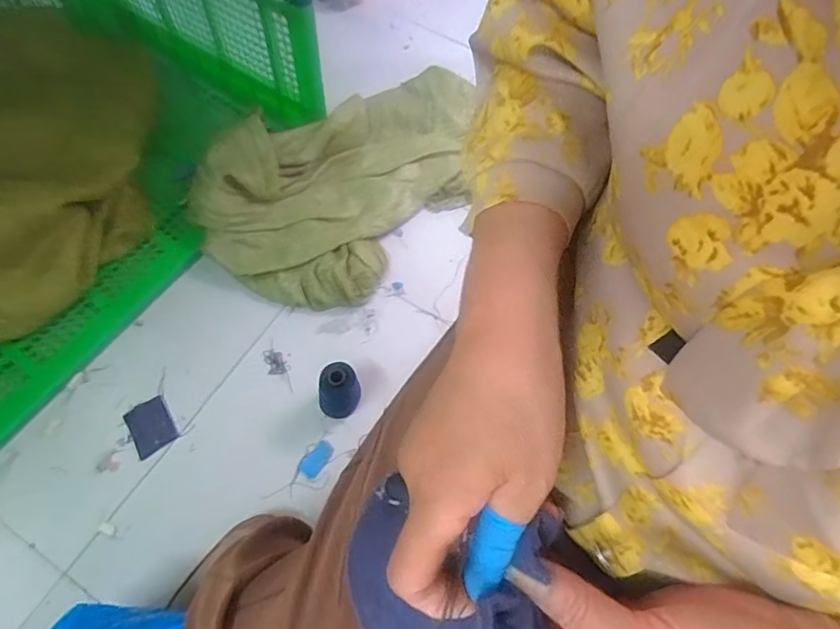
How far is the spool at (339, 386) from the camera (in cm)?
78.0
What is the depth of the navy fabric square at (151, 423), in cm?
80.3
